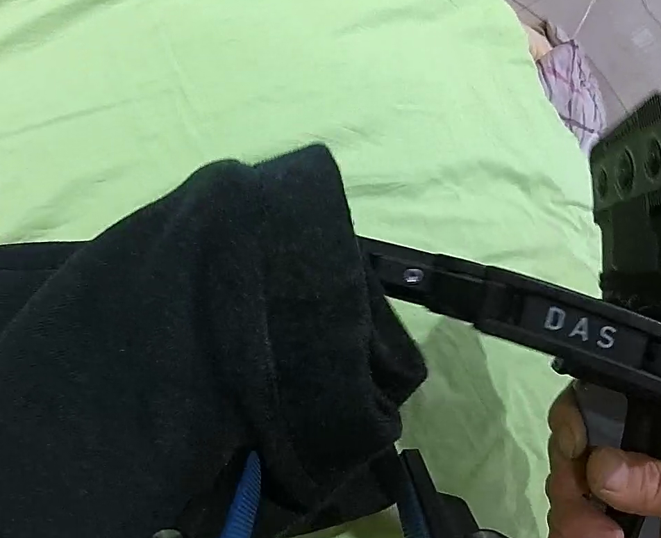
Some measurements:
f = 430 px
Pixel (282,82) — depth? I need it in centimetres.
32.5
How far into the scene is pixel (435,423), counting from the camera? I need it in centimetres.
25.3
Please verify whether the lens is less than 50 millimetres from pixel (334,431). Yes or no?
no
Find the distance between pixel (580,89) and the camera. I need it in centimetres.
117.7
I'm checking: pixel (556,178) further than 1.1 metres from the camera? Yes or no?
no
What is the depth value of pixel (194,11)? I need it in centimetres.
32.0
